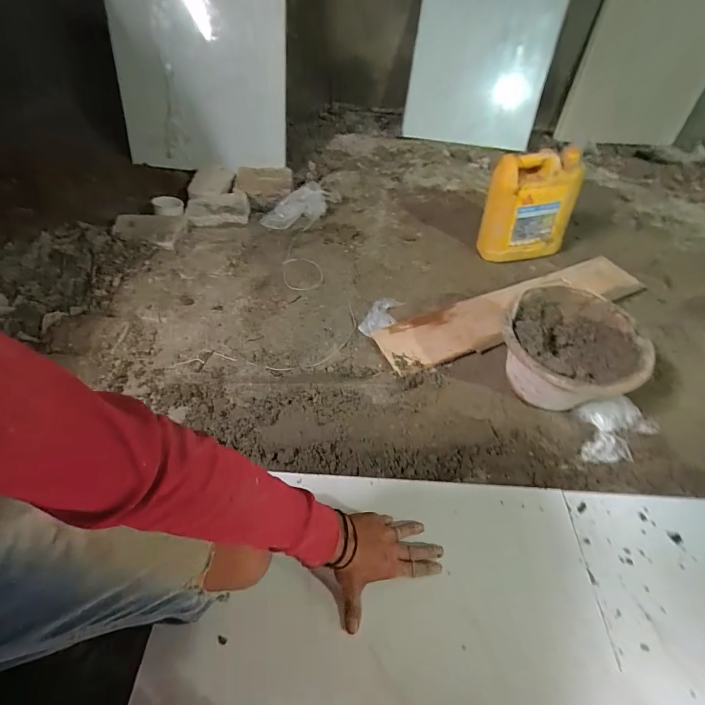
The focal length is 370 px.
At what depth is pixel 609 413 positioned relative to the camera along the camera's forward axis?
0.733 m

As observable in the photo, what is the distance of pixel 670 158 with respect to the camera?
1.771 m

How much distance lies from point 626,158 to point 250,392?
2000 millimetres

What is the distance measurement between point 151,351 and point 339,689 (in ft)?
2.386

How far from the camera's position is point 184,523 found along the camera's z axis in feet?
0.993

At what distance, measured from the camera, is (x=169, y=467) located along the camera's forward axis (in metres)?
0.273

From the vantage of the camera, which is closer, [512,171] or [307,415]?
[307,415]

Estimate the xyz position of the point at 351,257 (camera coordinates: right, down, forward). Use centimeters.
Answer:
(-0.2, -27.7, 107.8)

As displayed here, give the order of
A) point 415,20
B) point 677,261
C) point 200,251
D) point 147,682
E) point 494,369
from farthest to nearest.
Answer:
point 415,20, point 677,261, point 200,251, point 494,369, point 147,682

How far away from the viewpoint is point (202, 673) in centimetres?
44.5

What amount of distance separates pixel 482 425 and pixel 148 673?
0.626 meters

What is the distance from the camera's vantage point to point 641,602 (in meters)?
0.523

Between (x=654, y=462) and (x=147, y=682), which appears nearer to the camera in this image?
(x=147, y=682)

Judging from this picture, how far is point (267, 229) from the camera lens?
112.2 cm

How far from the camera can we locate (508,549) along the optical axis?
0.540 metres

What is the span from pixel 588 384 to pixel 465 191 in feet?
3.224

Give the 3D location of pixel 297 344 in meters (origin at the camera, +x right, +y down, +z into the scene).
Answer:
(-0.125, -0.018, 0.840)

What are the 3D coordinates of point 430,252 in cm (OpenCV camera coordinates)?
(22.9, -29.1, 107.6)

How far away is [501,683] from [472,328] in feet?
2.123

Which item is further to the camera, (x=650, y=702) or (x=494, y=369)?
(x=494, y=369)

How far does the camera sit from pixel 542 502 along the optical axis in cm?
59.6

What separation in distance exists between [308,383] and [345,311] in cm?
21.8

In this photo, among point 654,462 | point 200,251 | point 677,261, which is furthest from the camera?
point 677,261
